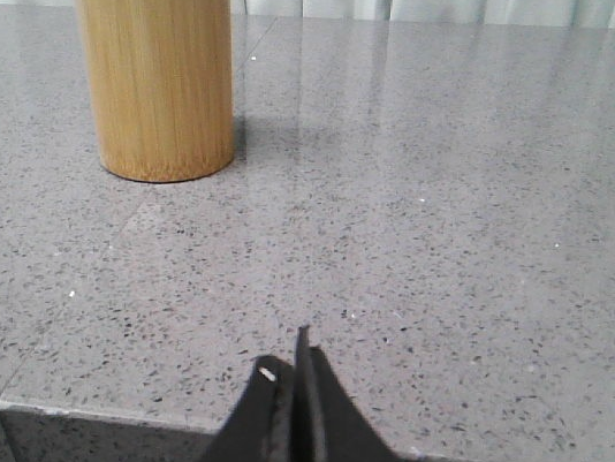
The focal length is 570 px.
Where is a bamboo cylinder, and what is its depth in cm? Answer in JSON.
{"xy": [154, 32], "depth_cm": 27.8}
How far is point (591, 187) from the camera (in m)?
0.323
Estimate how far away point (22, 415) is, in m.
0.185
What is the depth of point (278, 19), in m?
0.709
